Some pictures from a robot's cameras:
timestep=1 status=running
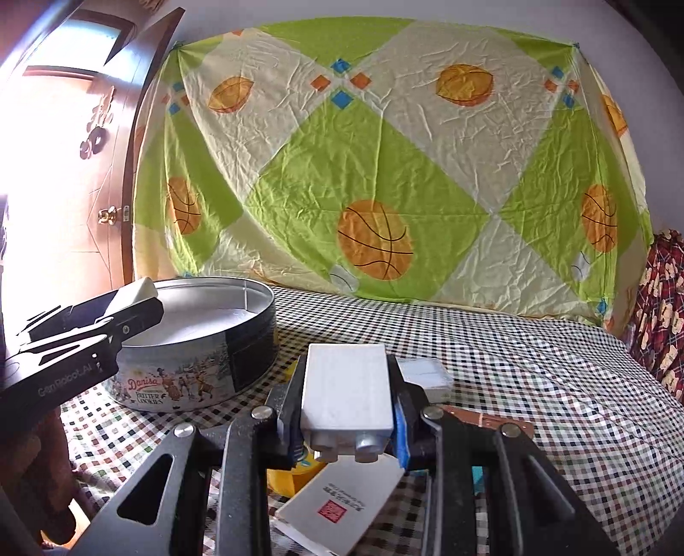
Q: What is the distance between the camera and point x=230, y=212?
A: It's about 58 centimetres away.
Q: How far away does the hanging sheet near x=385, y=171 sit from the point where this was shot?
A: I'd say 47 centimetres.
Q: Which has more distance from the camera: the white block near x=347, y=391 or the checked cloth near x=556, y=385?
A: The checked cloth is further away.
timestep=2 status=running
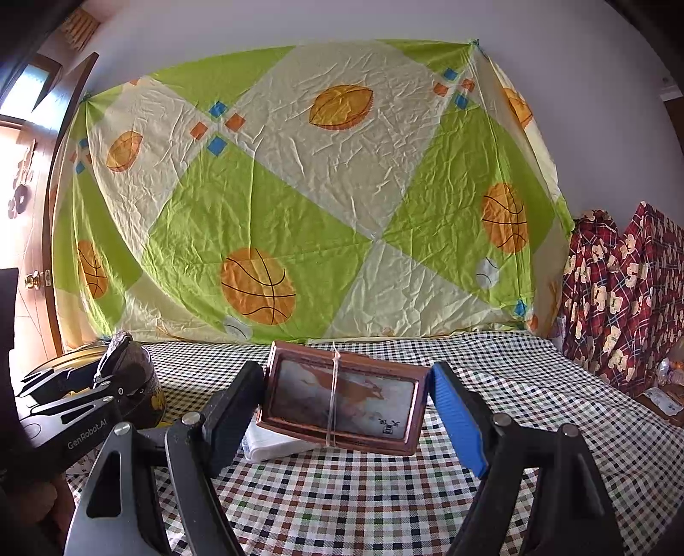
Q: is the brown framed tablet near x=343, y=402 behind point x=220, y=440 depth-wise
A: Yep.
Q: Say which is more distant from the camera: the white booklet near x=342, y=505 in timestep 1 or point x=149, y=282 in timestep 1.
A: Point x=149, y=282 in timestep 1, I'd say.
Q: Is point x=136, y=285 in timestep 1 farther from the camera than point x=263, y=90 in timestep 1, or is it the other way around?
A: Point x=263, y=90 in timestep 1 is the more distant one.
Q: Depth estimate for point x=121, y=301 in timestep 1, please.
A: About 14 centimetres.
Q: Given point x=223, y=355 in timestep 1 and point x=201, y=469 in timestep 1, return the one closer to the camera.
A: Point x=201, y=469 in timestep 1 sits closer.
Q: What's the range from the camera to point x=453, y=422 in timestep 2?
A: Its depth is about 8 centimetres.
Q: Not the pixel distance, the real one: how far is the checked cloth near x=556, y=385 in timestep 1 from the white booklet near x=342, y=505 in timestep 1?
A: 29 centimetres or so.
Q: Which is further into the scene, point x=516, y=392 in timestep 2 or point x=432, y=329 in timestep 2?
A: Point x=432, y=329 in timestep 2 lies farther out.
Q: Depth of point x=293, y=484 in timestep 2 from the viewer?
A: About 18 centimetres from the camera.
